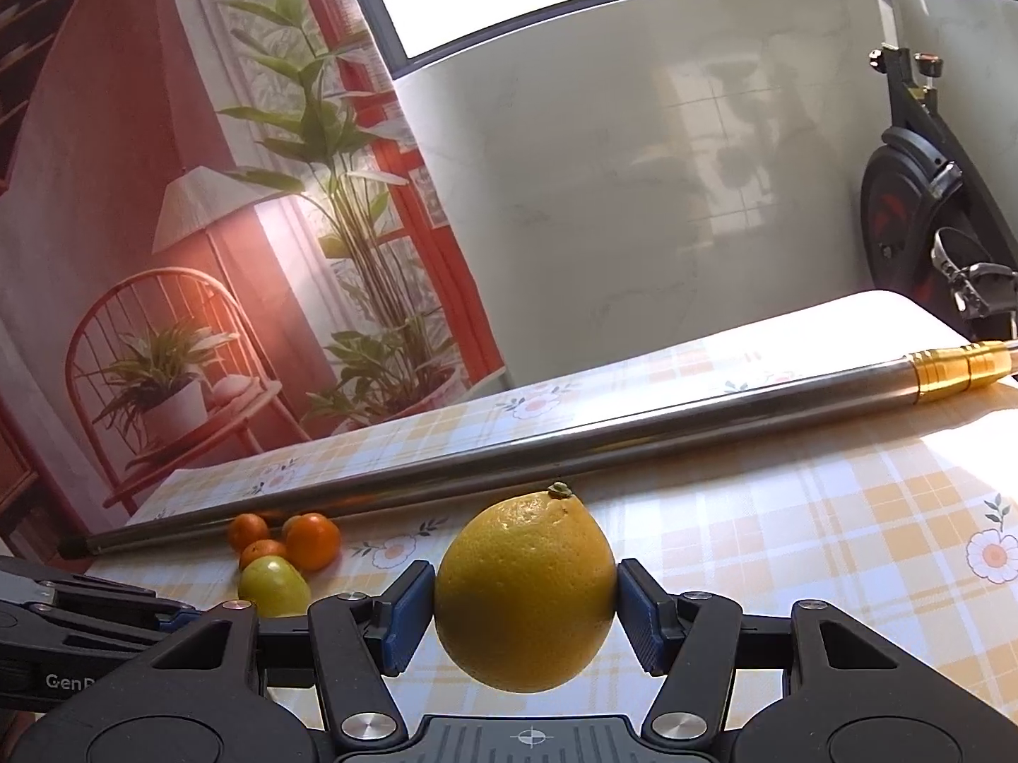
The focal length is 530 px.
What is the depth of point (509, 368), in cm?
139.1
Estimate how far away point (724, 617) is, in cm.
8.6
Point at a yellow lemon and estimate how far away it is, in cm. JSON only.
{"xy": [528, 580], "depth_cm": 12.0}
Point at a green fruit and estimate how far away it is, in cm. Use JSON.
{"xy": [273, 583], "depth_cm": 26.6}
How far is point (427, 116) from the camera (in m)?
1.117
